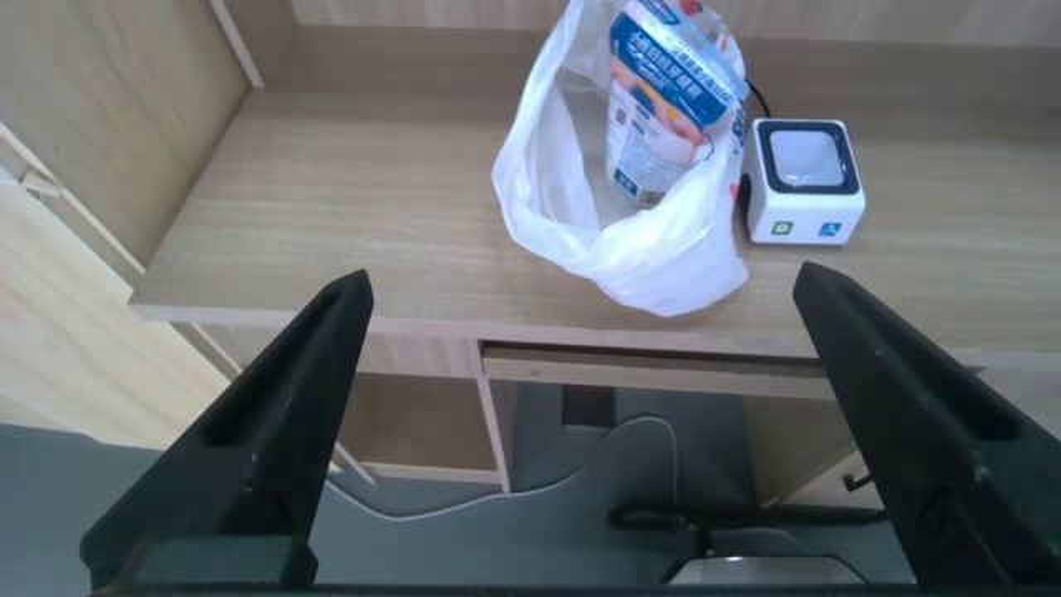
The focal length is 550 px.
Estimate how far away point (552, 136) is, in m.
0.555
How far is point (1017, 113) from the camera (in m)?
0.653
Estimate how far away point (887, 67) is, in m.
0.705
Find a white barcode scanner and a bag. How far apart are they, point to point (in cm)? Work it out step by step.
White barcode scanner: pixel (808, 196), depth ≈ 49.6 cm
Bag: pixel (657, 256), depth ≈ 42.8 cm
Gap across the image ≈ 16.5 cm
Depth gap = 49.6 − 42.8 = 6.8 cm
Total distance = √(gap across the image² + depth gap²) = √(16.5² + 6.8²) = 17.8 cm
